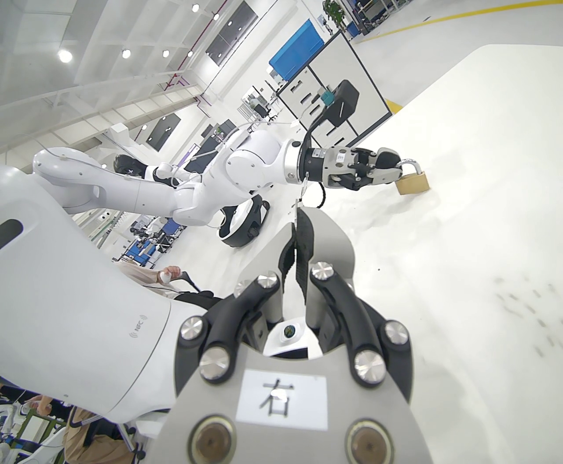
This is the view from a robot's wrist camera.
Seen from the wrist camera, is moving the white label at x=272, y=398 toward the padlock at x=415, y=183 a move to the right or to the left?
right
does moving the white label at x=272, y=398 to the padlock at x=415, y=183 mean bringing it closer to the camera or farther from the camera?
farther
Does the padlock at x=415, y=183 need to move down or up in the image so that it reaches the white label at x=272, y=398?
down
